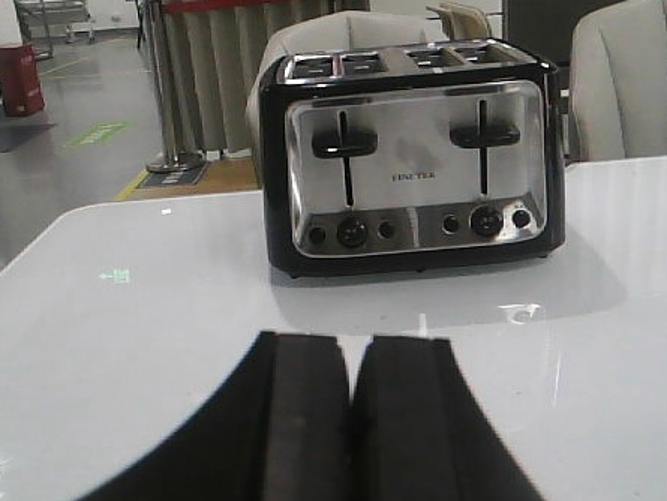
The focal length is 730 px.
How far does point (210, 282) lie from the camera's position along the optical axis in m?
0.68

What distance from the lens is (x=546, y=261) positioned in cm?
65.6

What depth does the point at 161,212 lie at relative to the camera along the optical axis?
0.90 meters

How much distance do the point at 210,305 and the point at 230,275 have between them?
6.4cm

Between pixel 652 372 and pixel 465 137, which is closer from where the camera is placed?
pixel 652 372

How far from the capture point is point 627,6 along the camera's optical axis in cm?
132.6

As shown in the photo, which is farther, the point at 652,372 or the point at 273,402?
the point at 652,372

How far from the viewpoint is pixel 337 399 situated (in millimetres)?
100

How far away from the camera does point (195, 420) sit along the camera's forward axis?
9.0 centimetres

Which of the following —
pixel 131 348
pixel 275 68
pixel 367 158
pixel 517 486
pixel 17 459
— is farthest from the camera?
pixel 275 68

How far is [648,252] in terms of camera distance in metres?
0.65

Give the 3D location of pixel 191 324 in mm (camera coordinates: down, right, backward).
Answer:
(60, -116, -605)

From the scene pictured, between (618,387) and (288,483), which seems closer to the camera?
(288,483)

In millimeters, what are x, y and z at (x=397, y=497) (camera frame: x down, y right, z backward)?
(26, 7, -79)

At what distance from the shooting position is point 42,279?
72.9 cm

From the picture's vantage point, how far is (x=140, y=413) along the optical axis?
19.28 inches

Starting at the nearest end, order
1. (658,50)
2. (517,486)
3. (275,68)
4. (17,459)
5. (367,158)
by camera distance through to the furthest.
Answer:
(517,486), (17,459), (367,158), (275,68), (658,50)

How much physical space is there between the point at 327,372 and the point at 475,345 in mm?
439

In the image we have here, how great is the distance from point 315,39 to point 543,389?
113.7cm

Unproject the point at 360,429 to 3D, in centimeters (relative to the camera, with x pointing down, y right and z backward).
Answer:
(2.3, 0.3, -9.4)

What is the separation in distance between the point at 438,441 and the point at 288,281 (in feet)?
1.90

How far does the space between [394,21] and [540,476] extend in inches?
49.53

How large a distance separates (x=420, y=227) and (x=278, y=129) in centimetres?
14.7
